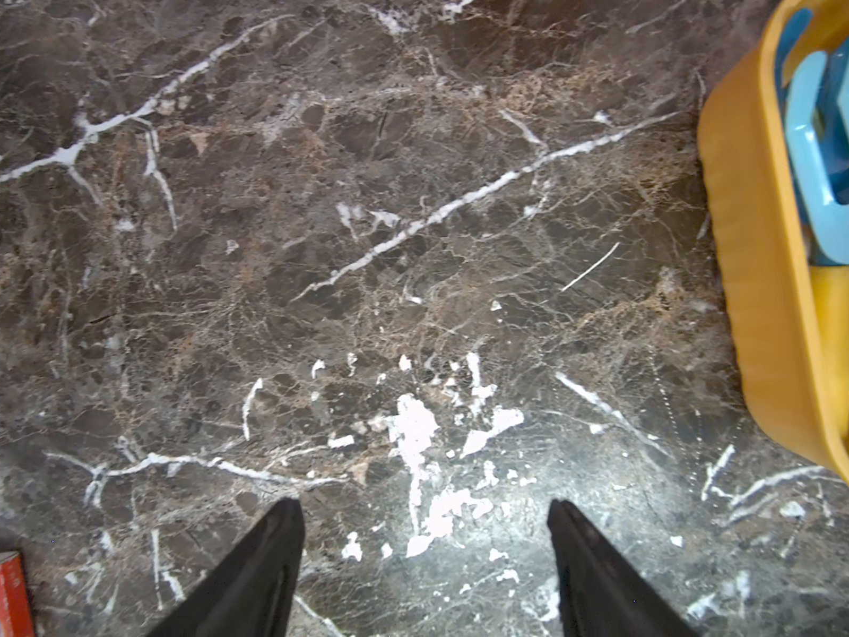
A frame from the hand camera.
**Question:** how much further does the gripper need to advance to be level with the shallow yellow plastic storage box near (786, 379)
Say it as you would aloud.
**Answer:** eight centimetres

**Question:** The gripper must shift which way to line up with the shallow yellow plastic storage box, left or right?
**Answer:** right

